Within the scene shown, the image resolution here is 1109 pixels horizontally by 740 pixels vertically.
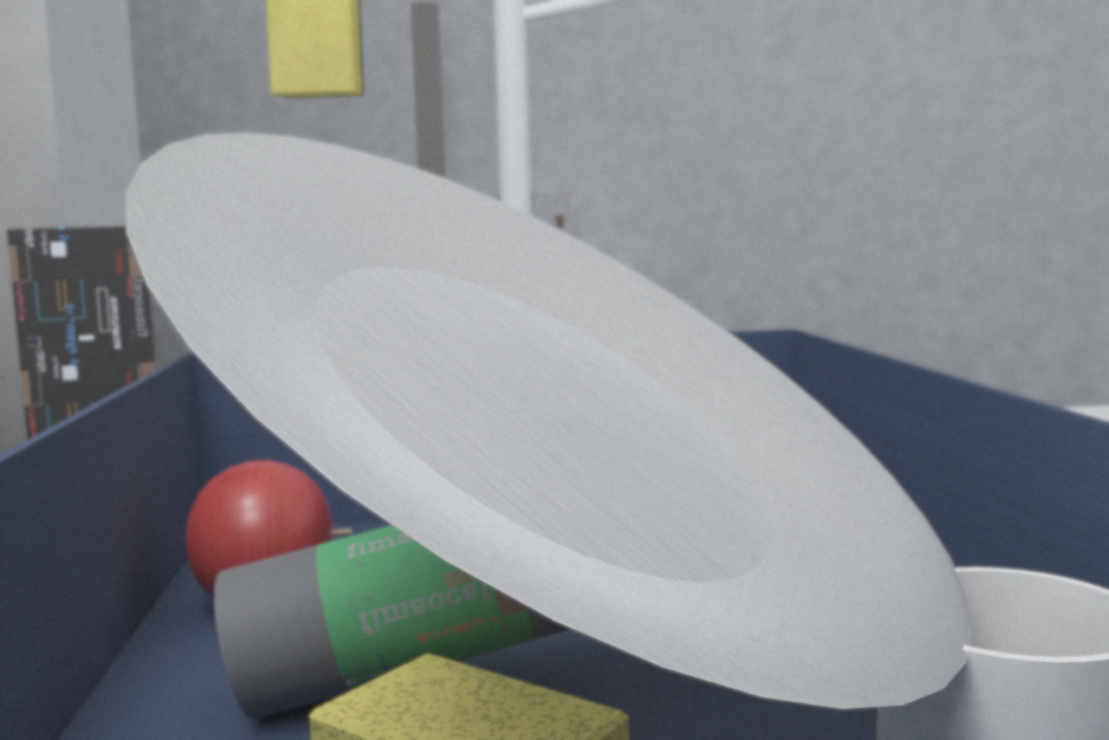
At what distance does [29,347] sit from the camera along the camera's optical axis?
593 mm

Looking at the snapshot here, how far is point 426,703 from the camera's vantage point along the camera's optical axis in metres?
0.369

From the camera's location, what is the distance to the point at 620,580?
0.250m

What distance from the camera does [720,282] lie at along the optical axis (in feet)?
11.307

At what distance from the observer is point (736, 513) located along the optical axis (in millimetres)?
327

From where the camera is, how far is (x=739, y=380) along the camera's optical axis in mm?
411

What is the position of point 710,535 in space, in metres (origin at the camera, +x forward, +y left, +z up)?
(0.304, -0.044, -0.047)

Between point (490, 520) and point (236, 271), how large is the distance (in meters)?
0.096

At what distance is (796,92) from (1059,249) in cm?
90.4

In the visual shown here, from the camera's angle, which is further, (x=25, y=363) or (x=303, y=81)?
(x=303, y=81)

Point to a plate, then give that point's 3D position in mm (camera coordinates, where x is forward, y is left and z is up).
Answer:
(548, 420), at (316, 2, -15)

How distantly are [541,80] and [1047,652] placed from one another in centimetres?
335.4

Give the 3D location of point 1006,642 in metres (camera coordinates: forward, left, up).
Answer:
(0.342, -0.144, -0.087)

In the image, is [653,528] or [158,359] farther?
[158,359]

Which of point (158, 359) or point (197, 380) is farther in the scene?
point (158, 359)

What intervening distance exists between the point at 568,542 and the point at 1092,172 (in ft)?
10.785

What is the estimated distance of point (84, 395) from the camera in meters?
0.606

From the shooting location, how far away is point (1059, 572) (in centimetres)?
42.0
